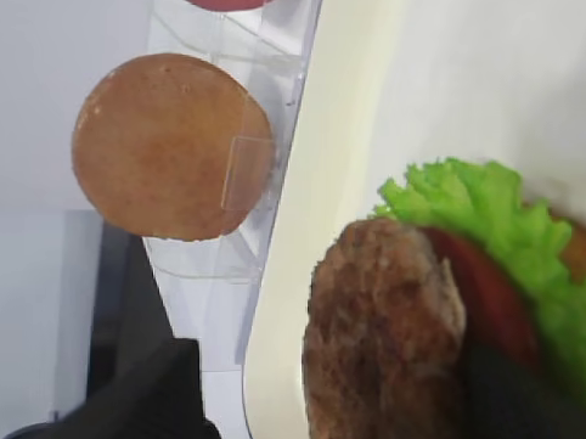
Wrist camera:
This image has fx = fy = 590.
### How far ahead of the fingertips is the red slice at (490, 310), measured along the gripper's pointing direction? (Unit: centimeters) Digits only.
0.7

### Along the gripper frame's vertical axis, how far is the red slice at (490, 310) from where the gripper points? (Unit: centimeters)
up by 1.0

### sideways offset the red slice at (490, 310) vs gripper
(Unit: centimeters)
right by 3.2

